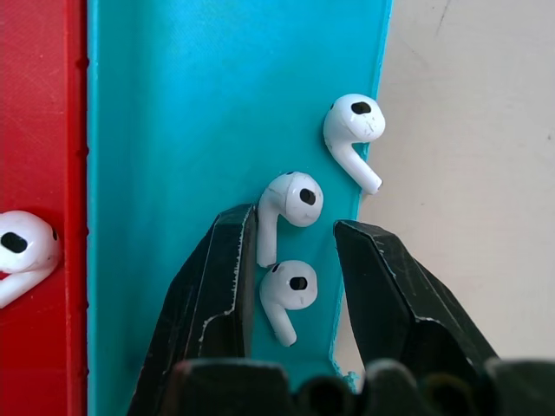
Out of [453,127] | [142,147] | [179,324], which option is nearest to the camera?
[179,324]

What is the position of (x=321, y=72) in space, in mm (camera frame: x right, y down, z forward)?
(15, -42, 104)

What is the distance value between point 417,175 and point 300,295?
0.064 meters

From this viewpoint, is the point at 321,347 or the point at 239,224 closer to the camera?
the point at 239,224

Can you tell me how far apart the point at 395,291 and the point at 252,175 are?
0.056 m

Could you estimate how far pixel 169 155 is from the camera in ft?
0.324

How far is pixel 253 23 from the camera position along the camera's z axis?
97mm

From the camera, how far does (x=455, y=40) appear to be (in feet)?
0.400

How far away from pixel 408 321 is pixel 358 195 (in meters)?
0.058

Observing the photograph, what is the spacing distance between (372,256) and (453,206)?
8.0cm

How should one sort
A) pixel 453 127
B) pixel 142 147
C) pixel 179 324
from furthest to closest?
pixel 453 127 → pixel 142 147 → pixel 179 324

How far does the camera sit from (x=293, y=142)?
10.6cm

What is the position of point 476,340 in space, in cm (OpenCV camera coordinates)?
(3.6, 2.4, 6.0)

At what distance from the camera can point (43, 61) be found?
0.297 ft

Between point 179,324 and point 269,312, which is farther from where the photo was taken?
point 269,312

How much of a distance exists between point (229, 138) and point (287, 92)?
0.073 ft

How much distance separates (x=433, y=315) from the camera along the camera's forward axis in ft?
0.202

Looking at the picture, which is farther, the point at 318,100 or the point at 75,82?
the point at 318,100

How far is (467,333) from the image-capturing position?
6.1 cm

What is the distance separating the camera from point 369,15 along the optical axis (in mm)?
103

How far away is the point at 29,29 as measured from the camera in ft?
0.289

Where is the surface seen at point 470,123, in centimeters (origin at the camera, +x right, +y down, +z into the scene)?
(7.6, -3.3, 13.0)
